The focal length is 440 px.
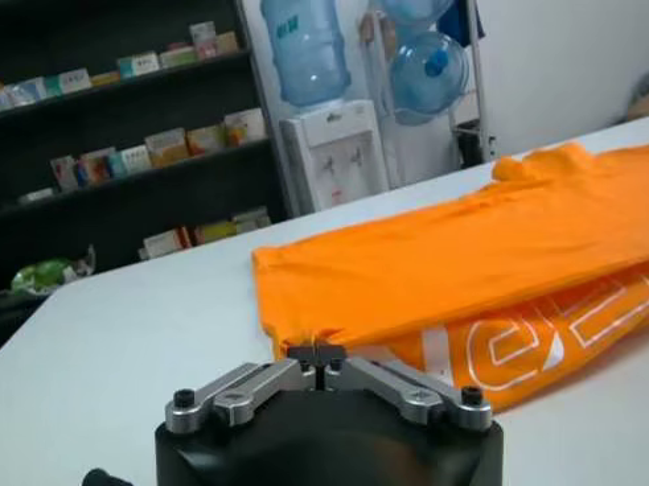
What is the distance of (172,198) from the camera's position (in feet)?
5.847

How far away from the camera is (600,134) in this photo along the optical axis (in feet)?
2.296

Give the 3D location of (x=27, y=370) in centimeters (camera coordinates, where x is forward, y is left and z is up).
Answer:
(38.8, 28.2, -12.1)

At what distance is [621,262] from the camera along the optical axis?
313 millimetres

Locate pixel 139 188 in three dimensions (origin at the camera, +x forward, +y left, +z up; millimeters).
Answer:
(1739, 764, 226)

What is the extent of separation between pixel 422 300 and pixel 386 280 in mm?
58

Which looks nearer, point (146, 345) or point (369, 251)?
point (146, 345)

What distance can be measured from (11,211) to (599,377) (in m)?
1.765

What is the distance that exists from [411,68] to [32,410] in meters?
1.486

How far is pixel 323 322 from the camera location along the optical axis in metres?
0.343

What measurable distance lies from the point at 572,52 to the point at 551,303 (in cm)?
221.1

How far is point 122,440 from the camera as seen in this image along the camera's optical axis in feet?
0.885

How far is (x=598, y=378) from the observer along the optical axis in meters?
0.239

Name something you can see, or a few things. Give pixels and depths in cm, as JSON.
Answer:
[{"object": "distant shelves", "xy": [64, 120], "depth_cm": 161.9}]

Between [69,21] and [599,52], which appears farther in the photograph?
[599,52]

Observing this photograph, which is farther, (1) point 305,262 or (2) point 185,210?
(2) point 185,210

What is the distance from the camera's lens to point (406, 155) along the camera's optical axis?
1997 millimetres

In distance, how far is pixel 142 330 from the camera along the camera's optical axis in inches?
16.28
